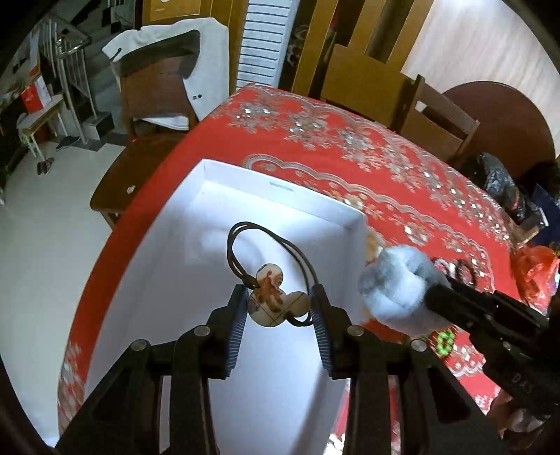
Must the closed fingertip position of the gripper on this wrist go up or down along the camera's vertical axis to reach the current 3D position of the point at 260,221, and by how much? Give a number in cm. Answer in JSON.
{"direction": "up", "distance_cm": 5.1}

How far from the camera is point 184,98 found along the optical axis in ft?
2.161

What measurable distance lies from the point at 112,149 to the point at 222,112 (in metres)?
1.588

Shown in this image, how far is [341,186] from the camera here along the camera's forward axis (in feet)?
1.012

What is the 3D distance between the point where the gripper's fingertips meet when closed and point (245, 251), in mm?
99

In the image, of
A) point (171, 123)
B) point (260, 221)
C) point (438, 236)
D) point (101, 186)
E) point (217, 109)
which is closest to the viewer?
point (260, 221)

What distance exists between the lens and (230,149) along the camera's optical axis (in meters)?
0.302

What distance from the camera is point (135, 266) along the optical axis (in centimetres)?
16.4

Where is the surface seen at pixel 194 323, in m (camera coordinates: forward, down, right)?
(0.175, 0.081, -0.079)

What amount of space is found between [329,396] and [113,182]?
89.8 centimetres

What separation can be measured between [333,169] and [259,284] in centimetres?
26.2

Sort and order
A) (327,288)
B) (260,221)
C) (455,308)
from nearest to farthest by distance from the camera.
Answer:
(455,308)
(327,288)
(260,221)

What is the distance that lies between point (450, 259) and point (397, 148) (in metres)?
0.284

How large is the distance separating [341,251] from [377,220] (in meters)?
0.089

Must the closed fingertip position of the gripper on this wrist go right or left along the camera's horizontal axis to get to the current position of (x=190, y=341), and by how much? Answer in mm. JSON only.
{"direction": "left", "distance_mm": 35}

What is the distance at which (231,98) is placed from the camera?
39.0 cm

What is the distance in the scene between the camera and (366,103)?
0.740 meters

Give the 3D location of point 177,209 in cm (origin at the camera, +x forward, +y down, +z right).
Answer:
(21.6, -2.8, -11.2)

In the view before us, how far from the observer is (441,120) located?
0.741 meters

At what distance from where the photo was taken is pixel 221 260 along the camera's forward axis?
0.211m

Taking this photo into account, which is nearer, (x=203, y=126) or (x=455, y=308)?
(x=455, y=308)

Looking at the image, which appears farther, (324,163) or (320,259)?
(324,163)

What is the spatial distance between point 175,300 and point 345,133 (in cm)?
42.1

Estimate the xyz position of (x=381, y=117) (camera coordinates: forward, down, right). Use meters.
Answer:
(0.763, -0.513, 0.439)

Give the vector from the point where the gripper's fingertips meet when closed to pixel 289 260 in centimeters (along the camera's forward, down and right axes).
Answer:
(9.7, -0.8, 1.0)

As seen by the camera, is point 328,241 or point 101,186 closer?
point 328,241

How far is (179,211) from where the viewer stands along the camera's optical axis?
0.221m
